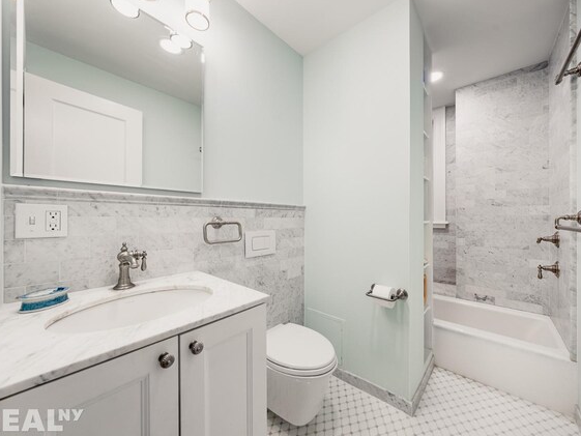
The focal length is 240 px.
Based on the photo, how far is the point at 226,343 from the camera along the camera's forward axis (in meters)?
0.74

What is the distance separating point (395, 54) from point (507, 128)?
1512mm

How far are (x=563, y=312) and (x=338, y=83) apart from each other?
2.14 meters

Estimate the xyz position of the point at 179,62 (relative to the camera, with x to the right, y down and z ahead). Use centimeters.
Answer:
(-56, -80, 125)

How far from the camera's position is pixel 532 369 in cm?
135

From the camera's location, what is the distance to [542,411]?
1272mm

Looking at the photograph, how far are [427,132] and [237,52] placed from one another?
4.57 ft

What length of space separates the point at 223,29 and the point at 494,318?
299 cm

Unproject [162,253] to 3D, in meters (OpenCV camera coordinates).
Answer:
(-0.59, 0.16, 1.13)

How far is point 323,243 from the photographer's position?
1.72 m

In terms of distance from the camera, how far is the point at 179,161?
1.25 meters

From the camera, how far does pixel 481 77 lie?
81.6 inches

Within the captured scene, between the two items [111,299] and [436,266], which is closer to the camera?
[111,299]

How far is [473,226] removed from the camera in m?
2.19

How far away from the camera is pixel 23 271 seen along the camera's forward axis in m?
0.84

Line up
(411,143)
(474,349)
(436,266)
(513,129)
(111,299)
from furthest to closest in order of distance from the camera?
1. (436,266)
2. (513,129)
3. (474,349)
4. (411,143)
5. (111,299)

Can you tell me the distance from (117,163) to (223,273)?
73 centimetres

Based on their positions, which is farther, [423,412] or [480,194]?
[480,194]

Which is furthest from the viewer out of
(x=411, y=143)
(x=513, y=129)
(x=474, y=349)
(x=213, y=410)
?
(x=513, y=129)

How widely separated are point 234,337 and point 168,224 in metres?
0.66

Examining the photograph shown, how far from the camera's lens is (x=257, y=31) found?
61.9 inches

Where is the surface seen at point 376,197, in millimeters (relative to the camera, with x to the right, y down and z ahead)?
(538, -127, 1426)

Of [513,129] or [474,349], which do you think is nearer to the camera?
[474,349]
